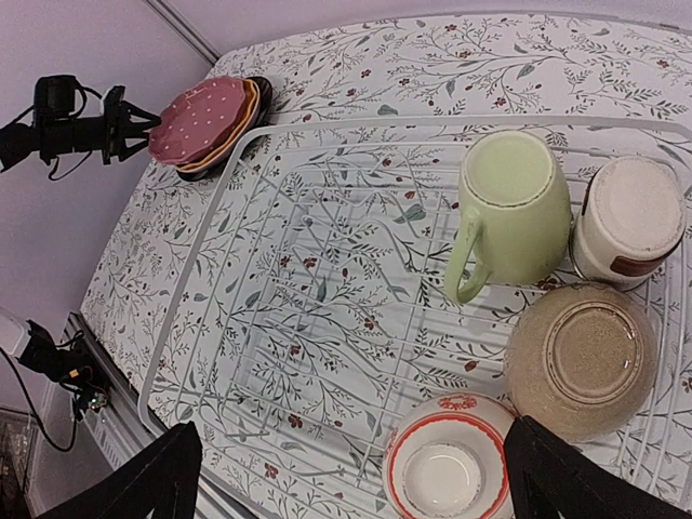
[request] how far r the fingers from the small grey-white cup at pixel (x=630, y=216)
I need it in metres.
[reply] 0.189 m
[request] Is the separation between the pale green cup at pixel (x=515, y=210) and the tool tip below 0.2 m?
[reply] Yes
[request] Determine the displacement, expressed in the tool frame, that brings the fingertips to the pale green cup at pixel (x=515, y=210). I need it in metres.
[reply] Right by 0.091 m, up by 0.031 m, forward by 0.117 m
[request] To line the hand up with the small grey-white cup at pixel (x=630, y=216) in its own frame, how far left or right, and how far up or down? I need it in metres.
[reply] Right by 0.159 m, up by 0.038 m
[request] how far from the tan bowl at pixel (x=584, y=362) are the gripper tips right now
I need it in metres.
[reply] 0.154 m
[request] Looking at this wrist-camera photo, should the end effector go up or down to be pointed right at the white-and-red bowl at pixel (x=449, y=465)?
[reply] Down
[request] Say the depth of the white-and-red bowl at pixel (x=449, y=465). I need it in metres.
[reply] 0.185 m
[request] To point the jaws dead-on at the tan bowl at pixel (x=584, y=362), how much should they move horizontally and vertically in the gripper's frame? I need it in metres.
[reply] Right by 0.132 m, down by 0.040 m
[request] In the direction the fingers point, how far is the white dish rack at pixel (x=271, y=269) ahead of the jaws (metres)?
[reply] 0.316 m
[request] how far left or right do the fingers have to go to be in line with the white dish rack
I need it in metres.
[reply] Left by 0.088 m
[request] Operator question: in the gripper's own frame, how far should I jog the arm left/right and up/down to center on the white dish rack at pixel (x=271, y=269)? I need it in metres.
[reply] Left by 0.088 m, down by 0.107 m
